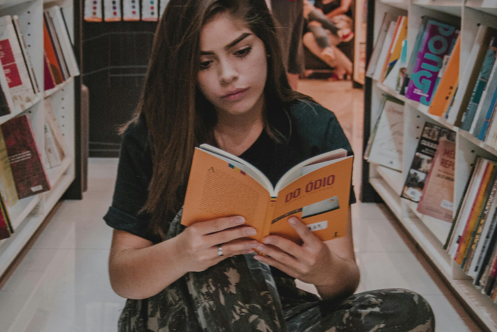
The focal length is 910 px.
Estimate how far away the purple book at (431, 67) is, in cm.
314.8
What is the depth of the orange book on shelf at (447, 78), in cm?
283.8
